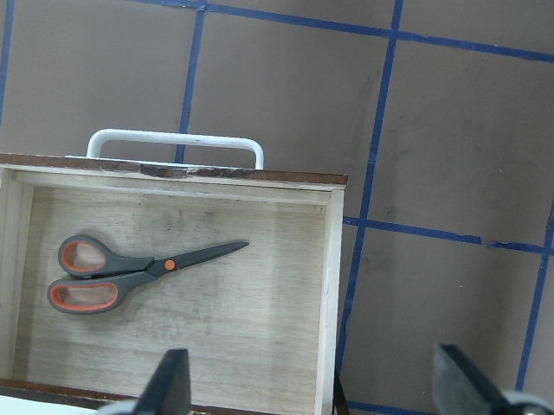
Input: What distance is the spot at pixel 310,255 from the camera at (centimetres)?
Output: ~40.8 cm
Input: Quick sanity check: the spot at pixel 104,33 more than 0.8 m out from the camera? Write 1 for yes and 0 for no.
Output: 0
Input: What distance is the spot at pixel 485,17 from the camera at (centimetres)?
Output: ~50.3 cm
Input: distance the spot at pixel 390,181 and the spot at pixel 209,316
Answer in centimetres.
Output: ~27.8 cm
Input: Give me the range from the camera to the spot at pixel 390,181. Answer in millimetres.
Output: ~514 mm
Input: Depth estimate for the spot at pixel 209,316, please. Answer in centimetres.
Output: ~40.4 cm
